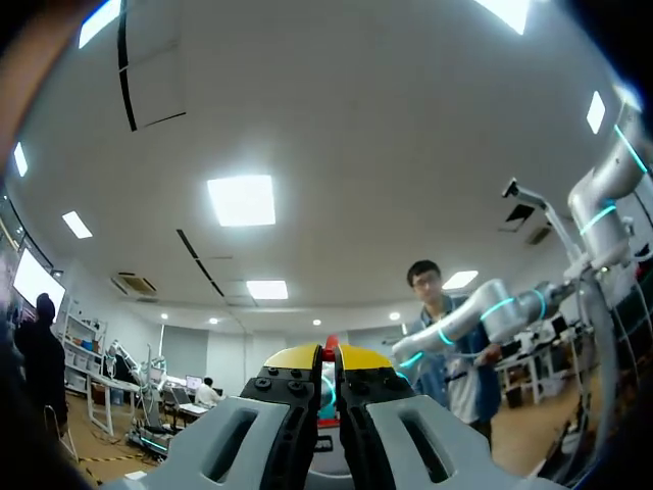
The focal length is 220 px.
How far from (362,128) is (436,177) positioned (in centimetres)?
90.0

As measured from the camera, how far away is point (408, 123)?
1361mm

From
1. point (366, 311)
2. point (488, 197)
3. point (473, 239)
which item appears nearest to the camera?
point (488, 197)

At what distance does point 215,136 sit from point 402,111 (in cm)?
140.3

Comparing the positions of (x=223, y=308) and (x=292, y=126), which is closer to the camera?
(x=292, y=126)

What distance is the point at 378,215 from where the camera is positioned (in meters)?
2.23

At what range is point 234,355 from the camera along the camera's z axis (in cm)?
460.0

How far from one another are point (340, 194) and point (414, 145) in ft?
2.66

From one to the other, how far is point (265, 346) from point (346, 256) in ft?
11.63

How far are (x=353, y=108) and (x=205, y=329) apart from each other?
5874mm

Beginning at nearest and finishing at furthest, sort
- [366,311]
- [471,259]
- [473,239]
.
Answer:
1. [473,239]
2. [471,259]
3. [366,311]

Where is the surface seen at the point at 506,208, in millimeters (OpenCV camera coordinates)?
(2447, -607, 2244)

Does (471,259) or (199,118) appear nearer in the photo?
(199,118)

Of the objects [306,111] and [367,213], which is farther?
[367,213]

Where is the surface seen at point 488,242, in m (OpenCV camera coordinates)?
(2.601, -0.162, 2.905)

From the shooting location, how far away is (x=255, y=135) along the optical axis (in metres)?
1.36

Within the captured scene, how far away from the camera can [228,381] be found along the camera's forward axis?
418.1 cm

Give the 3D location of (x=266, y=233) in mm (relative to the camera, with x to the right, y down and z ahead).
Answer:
(-696, -204, 2259)

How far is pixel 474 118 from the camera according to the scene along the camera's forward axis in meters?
1.25

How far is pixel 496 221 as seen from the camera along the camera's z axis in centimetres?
245.5

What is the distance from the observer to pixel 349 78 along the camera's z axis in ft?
3.50

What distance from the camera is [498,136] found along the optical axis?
1.36 metres

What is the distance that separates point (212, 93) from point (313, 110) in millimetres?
739
